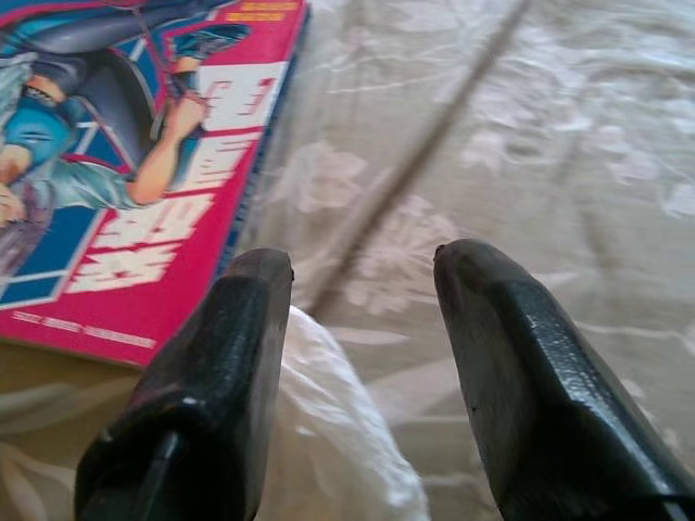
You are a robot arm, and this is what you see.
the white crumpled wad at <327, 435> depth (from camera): 0.152m.
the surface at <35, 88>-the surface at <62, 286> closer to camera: The surface at <62, 286>.
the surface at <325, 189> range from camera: 0.210m.
